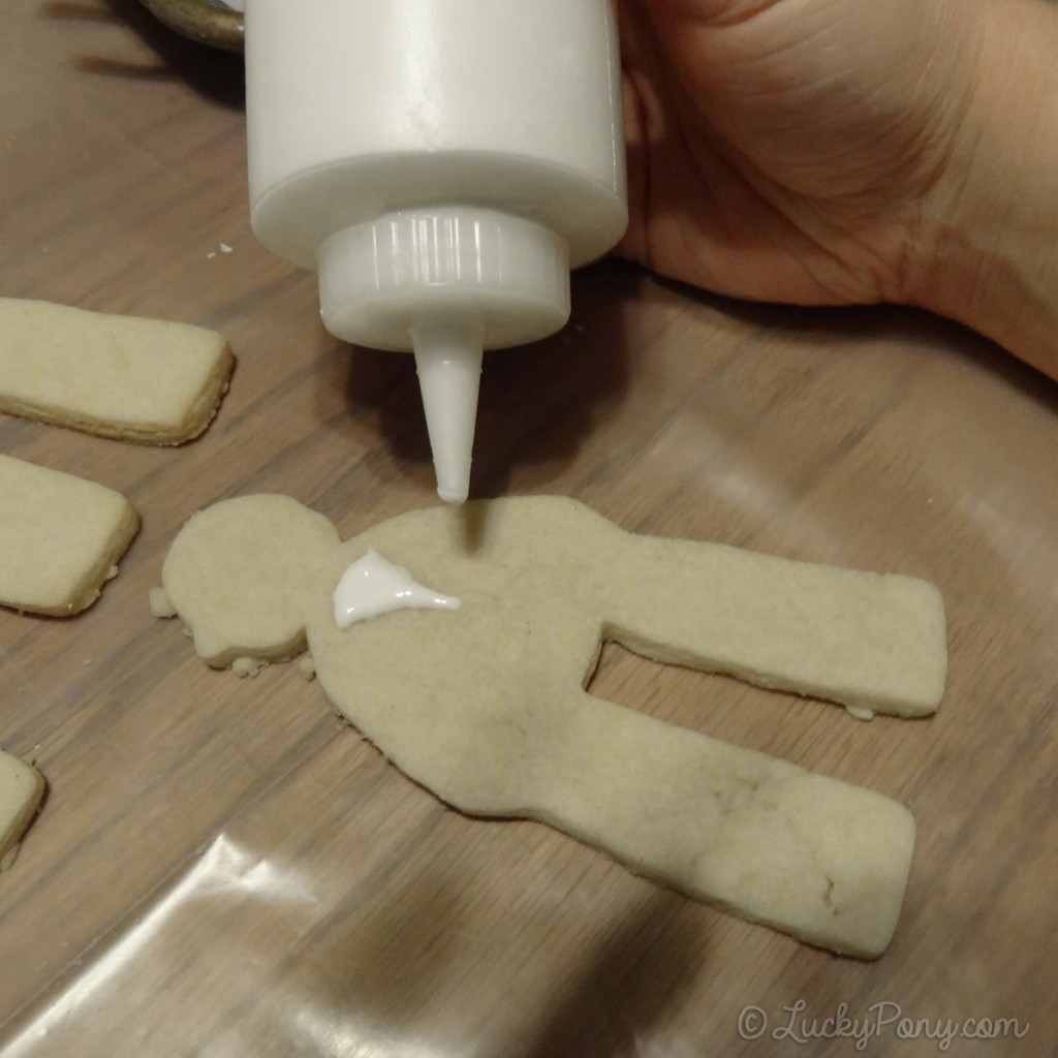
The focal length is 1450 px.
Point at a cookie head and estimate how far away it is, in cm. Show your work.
Position in the image: (249, 577)
Edges: (195, 649), (300, 504)
Size in the image = √((300 − 195)² + (649 − 504)²) = 179 px
Actual size ≈ 3.0 cm
Depth = focal length × actual size / size in the image = 1450 × 3.0 / 179 = 24.3 cm
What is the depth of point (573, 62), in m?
0.207
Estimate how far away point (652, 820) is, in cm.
22.5
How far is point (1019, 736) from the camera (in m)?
0.238
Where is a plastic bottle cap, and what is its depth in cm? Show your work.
Position in the image: (445, 306)
Edges: (427, 211), (465, 498)
Size in the image = √((465 − 427)² + (498 − 211)²) = 290 px
Actual size ≈ 4.3 cm
Depth = focal length × actual size / size in the image = 1450 × 4.3 / 290 = 21.5 cm
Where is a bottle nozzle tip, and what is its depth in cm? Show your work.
Position in the image: (449, 401)
Edges: (445, 324), (454, 502)
Size in the image = √((454 − 445)² + (502 − 324)²) = 178 px
Actual size ≈ 2.7 cm
Depth = focal length × actual size / size in the image = 1450 × 2.7 / 178 = 22.0 cm
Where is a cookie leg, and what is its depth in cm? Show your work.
Position in the image: (728, 825)
Edges: (547, 751), (902, 894)
Size in the image = √((902 − 547)² + (894 − 751)²) = 383 px
Actual size ≈ 5.9 cm
Depth = focal length × actual size / size in the image = 1450 × 5.9 / 383 = 22.3 cm
